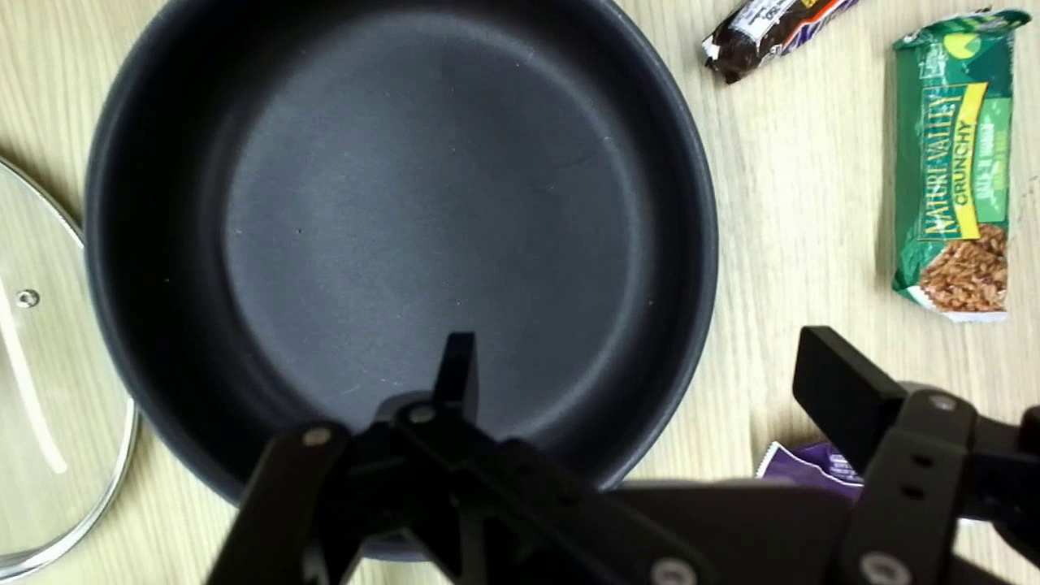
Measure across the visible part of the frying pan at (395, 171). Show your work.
Actual span ~ 27.8 cm
Edge pixels: (87, 251), (716, 251)
Span in the image = 716 - 87 = 629 px
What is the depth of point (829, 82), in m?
0.280
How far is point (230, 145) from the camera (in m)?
0.309
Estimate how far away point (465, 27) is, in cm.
29.2
